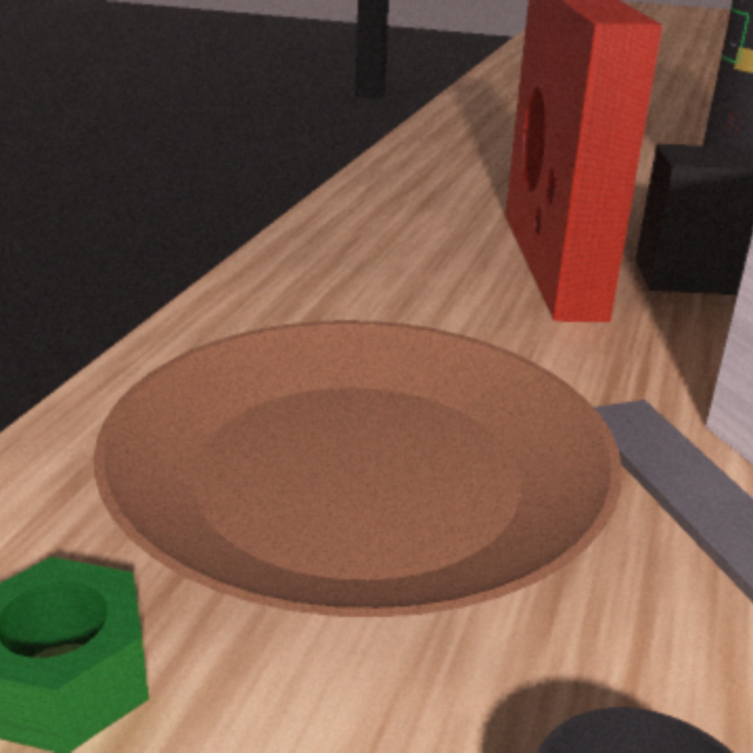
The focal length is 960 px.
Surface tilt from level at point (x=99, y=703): 90°
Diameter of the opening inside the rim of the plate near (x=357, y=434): 152 mm
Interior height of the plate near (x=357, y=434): 13 mm
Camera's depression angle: 30°
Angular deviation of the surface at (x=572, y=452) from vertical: 62°
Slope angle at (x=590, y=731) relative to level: 88°
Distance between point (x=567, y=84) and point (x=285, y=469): 201 mm
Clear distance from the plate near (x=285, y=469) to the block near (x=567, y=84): 66 mm
